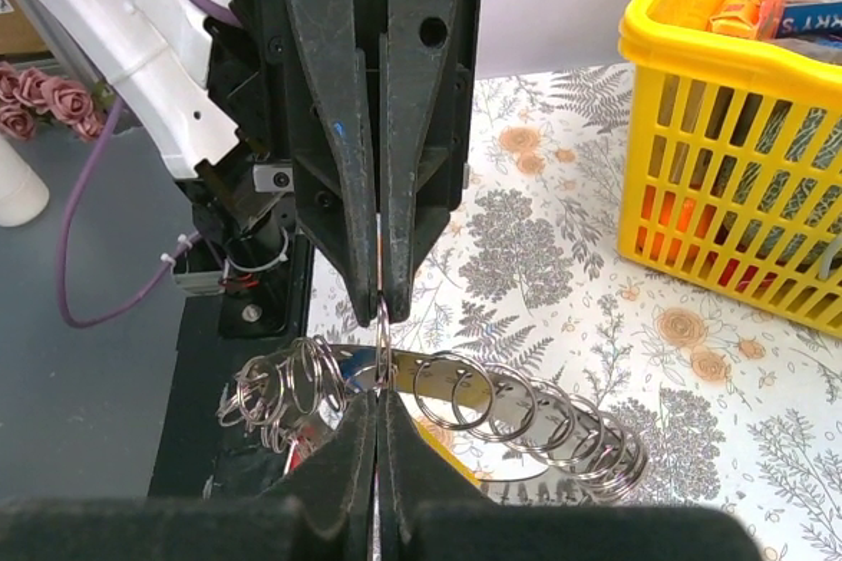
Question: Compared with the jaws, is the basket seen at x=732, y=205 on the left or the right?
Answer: right

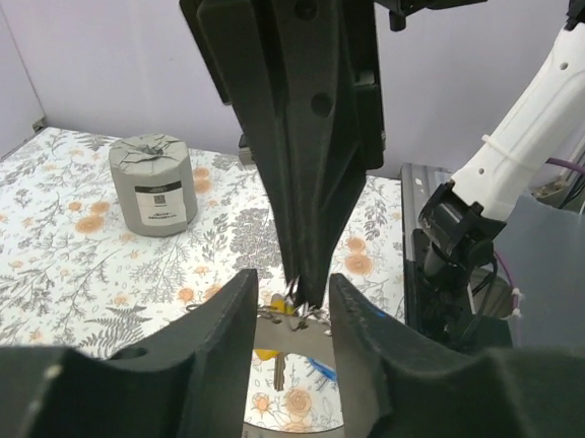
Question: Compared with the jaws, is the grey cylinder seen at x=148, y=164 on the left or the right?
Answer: left

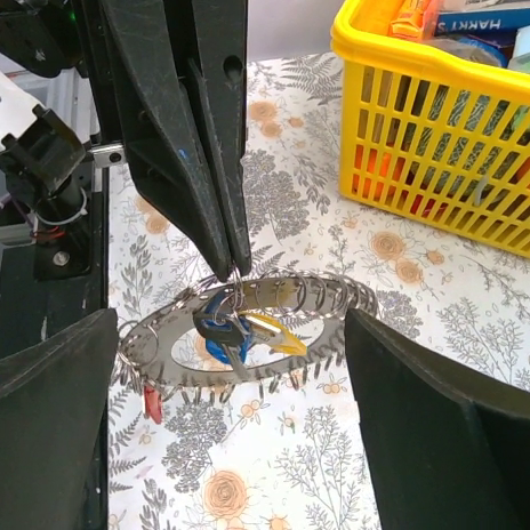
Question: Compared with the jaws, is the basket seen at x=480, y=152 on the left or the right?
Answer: right

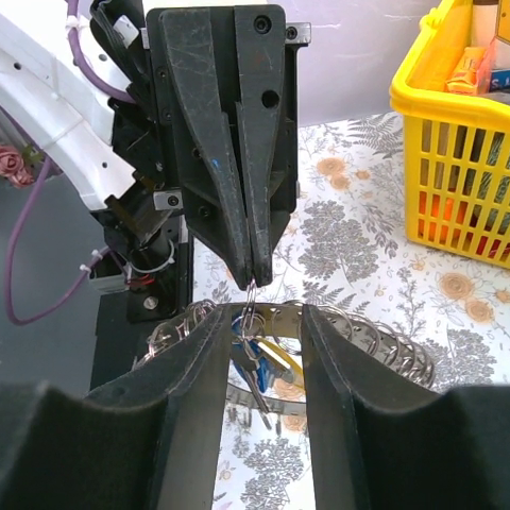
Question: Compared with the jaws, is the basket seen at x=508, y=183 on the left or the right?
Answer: right

